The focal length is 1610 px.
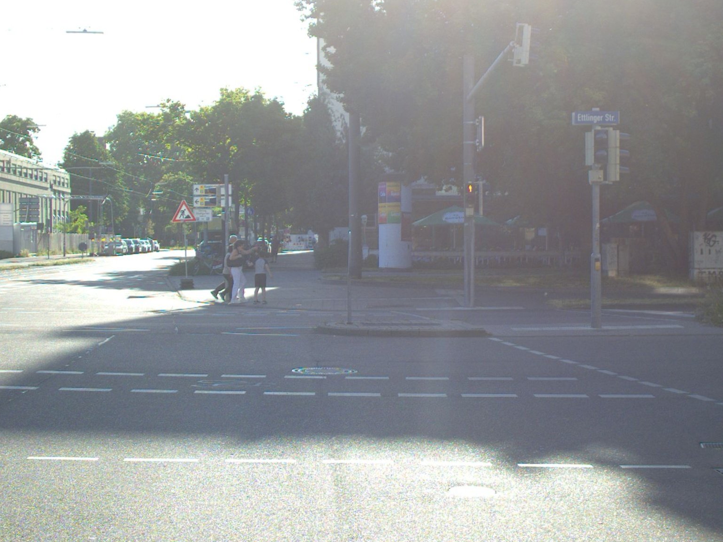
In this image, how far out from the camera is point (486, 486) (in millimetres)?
10568

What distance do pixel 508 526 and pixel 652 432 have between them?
16.3 ft

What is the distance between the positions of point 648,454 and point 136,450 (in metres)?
3.92

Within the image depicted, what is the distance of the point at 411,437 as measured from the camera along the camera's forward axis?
42.7 feet

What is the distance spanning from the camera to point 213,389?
16.8 metres

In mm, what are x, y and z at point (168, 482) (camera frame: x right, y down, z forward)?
(-1251, 1367, 10423)

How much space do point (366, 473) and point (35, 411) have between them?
4574mm

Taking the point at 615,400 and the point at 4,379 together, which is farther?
the point at 4,379

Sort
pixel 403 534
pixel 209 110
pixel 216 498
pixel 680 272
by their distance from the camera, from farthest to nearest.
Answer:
pixel 209 110 → pixel 680 272 → pixel 216 498 → pixel 403 534

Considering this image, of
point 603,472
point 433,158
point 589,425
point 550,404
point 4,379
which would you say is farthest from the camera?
point 433,158

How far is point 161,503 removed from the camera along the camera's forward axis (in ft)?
31.3

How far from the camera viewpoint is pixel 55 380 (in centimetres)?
1739

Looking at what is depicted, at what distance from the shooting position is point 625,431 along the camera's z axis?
13.8 meters

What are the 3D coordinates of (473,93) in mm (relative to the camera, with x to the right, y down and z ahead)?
(3179, -5021, 45619)

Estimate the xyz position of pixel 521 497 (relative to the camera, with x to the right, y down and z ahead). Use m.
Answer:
(1.00, 1.41, 10.08)

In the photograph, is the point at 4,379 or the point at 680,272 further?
the point at 680,272

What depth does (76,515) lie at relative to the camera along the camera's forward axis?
29.9ft

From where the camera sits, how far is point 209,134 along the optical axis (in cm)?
7615

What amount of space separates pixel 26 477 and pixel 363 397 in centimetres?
615

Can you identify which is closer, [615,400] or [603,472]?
[603,472]

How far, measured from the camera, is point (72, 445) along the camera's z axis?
12256 mm

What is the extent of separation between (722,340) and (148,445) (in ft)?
42.5

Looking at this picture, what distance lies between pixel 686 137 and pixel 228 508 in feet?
121
